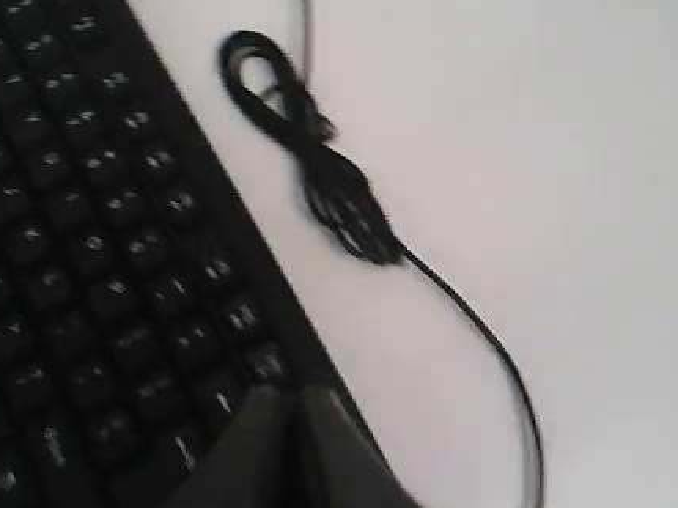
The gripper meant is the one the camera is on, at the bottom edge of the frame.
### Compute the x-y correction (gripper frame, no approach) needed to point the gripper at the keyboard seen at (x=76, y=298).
Go 2.8 in to the left and 1.3 in down.

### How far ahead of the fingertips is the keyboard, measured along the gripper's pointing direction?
6.1 in in the pointing direction.

